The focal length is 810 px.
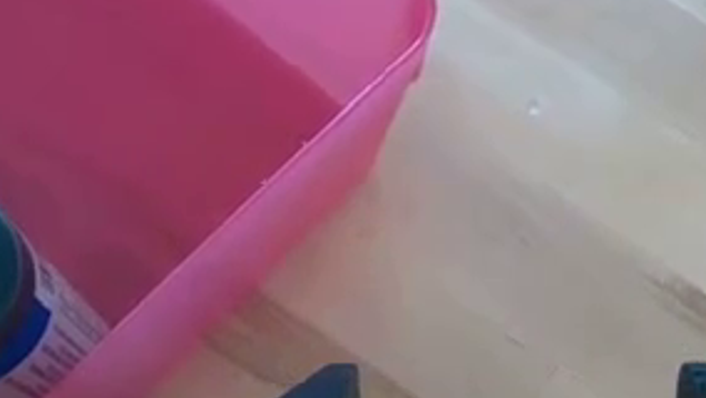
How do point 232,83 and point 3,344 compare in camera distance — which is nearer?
point 3,344

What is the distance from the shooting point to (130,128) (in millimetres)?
248

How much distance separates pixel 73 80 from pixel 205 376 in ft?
0.321

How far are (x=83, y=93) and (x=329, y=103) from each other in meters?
0.071

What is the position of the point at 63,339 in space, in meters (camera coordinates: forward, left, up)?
(0.170, 0.057, -0.029)

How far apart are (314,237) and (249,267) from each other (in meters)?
0.034

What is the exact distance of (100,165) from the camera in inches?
9.56

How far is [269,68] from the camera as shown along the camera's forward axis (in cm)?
25.8

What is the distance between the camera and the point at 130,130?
0.248 metres

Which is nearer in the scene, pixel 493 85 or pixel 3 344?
pixel 3 344

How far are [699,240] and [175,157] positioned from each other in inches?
6.24

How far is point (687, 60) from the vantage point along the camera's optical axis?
266 millimetres

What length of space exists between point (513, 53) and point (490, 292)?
82 mm

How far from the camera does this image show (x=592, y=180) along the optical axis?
0.247 meters

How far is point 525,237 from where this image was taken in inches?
9.37

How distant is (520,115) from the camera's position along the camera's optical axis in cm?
25.5

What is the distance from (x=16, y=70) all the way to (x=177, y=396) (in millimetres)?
109

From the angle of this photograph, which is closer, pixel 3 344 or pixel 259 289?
pixel 3 344

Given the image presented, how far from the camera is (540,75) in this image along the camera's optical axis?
261mm

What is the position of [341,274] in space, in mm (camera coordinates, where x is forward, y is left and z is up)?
(232, 2, -22)

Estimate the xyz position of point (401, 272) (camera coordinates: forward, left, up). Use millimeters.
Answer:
(233, -14, -21)
